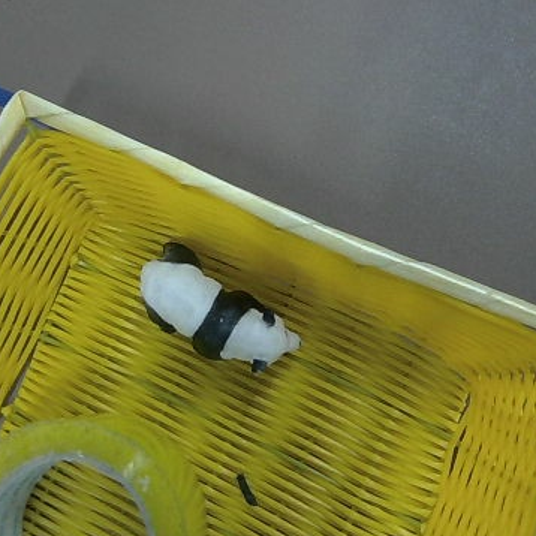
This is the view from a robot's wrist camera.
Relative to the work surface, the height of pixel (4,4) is 0.000 m.
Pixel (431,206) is 0.000 m above the work surface.
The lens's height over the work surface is 0.365 m.
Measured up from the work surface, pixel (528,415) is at 0.049 m.
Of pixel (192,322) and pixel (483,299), pixel (192,322) is lower.
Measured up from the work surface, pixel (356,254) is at 0.071 m.
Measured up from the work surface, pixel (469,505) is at 0.029 m.
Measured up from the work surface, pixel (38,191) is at 0.039 m.
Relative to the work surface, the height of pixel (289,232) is 0.068 m.
